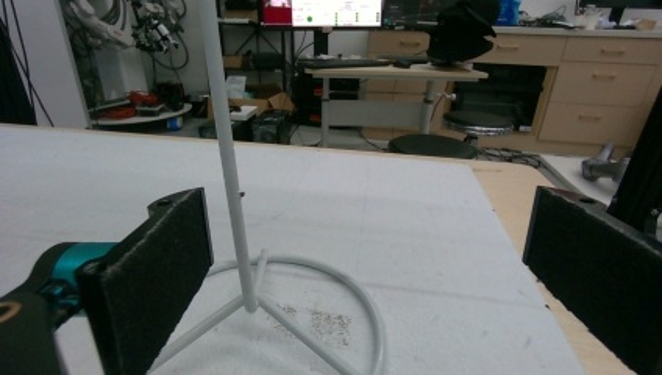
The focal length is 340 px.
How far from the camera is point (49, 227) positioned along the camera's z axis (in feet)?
0.90

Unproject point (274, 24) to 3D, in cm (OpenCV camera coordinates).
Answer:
(-28.6, -82.1, 170.7)

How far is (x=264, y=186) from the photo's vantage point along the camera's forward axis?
35.6cm

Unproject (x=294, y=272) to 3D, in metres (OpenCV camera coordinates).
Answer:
(-0.025, 0.059, 0.232)

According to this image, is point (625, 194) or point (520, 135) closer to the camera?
point (625, 194)

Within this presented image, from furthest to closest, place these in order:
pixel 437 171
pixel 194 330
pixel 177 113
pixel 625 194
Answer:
1. pixel 177 113
2. pixel 625 194
3. pixel 437 171
4. pixel 194 330

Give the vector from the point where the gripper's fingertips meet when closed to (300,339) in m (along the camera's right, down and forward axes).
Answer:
(-0.024, 0.070, 0.056)

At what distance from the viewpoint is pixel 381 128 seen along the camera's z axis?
2.73 m

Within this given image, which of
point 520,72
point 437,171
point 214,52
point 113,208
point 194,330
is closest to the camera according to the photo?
point 214,52

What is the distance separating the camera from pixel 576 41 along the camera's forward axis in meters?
2.26

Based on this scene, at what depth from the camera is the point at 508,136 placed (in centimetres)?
261.8

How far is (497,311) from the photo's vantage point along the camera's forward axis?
205 mm

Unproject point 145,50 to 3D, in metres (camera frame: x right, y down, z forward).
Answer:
(-1.489, -1.099, 2.719)

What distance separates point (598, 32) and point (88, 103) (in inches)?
134.91

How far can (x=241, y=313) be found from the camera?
199mm

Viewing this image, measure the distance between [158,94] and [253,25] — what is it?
104.0cm

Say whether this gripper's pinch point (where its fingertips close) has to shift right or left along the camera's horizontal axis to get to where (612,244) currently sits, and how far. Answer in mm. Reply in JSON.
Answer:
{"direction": "right", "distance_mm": 51}

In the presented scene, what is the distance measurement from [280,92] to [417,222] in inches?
110.03

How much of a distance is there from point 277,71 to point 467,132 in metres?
2.06

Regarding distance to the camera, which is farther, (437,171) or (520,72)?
(520,72)

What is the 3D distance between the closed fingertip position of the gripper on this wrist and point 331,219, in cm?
18.7

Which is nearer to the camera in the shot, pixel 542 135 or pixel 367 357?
pixel 367 357

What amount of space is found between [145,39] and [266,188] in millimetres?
2970

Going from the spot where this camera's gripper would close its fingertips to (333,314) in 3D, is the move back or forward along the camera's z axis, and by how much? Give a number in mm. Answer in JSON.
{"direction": "forward", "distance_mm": 87}

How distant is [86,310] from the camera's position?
52 mm

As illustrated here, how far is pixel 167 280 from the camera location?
2.70 inches

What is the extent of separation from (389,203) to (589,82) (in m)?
2.77
